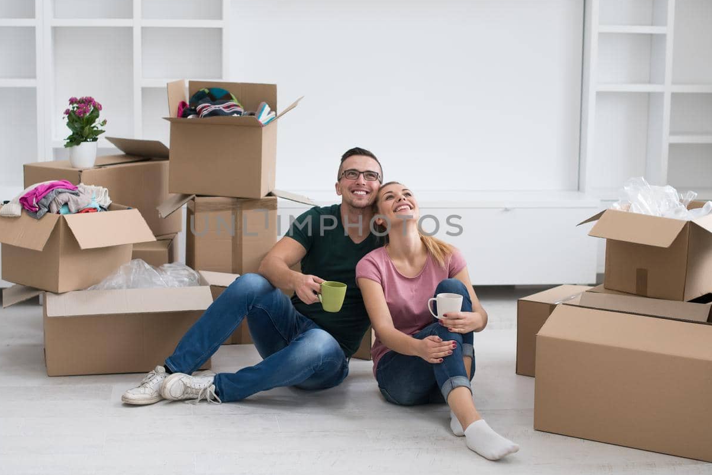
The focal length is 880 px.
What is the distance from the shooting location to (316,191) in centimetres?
457

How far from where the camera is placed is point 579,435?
2.62 metres

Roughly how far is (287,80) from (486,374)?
81.2 inches

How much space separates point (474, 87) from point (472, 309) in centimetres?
229

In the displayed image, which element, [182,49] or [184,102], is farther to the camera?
[182,49]

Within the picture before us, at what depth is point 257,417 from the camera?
2.74m

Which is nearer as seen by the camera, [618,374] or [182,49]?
[618,374]

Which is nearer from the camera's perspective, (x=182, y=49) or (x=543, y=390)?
(x=543, y=390)

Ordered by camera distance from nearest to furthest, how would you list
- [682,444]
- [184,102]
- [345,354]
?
[682,444] < [345,354] < [184,102]

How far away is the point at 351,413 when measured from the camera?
111 inches

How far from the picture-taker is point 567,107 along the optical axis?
15.7 feet

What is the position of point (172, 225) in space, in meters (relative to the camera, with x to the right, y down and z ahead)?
(-0.84, -0.06, 3.97)

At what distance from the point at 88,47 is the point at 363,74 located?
1.43 m

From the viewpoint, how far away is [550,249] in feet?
14.4

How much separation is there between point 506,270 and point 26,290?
2299mm

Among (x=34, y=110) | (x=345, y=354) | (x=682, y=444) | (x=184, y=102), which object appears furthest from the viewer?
(x=34, y=110)

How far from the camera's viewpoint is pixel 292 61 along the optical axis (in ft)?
15.0

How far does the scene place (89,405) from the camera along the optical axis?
9.18ft

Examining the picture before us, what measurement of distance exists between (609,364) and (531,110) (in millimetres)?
2496

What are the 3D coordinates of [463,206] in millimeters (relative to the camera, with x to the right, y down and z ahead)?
(526, -152, 4325)

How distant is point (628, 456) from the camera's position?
8.17 feet

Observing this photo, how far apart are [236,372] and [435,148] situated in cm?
226

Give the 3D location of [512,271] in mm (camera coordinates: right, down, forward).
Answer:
(778, 170, 4382)
